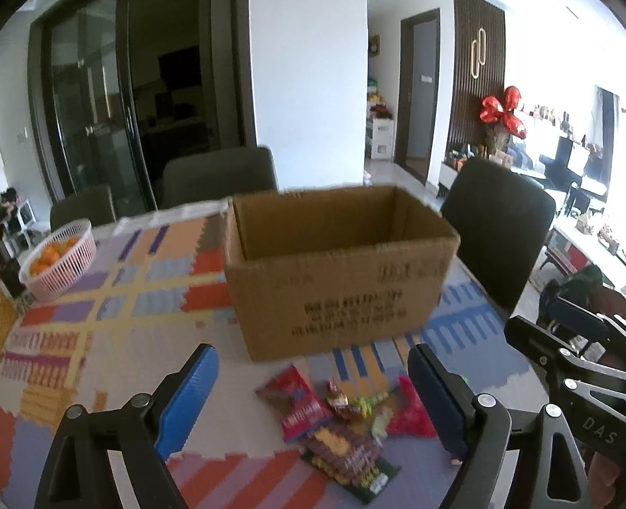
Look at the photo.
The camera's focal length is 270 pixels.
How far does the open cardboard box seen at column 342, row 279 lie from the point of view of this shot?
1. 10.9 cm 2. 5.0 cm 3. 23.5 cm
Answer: 3
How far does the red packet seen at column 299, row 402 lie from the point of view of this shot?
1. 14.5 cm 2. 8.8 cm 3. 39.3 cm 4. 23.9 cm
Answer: 4
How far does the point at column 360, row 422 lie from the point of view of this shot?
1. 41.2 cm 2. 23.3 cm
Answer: 2
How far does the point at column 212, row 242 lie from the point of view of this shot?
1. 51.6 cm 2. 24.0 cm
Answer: 1
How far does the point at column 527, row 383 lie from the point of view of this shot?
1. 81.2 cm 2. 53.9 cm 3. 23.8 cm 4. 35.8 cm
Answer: 3
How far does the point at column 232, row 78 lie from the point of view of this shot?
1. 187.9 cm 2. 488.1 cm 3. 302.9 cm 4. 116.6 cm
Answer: 4
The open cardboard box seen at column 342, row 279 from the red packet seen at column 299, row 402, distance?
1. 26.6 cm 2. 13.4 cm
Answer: 2
